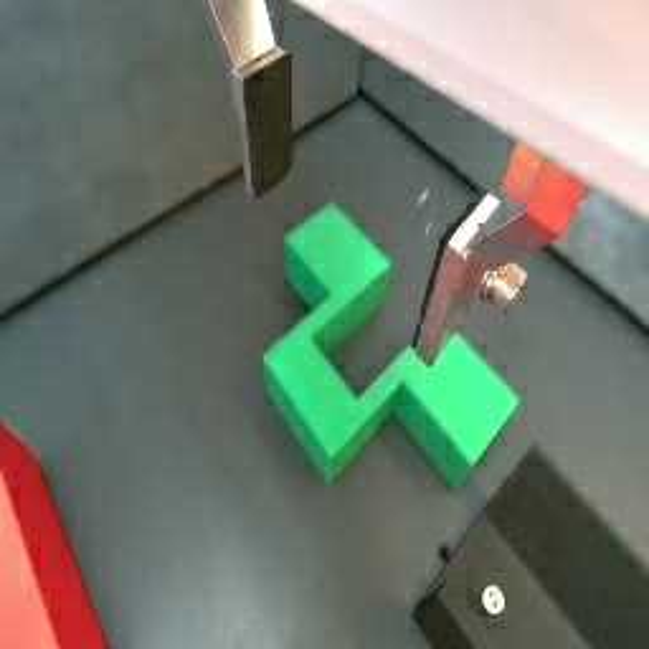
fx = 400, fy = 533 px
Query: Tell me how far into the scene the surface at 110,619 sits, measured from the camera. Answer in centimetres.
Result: 19.4cm.
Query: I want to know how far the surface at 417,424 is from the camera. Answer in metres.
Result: 0.235m.
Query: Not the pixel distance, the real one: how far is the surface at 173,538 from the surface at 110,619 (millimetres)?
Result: 39mm.
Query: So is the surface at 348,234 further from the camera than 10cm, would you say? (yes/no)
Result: Yes.
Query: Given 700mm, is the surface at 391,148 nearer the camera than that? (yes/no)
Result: Yes.
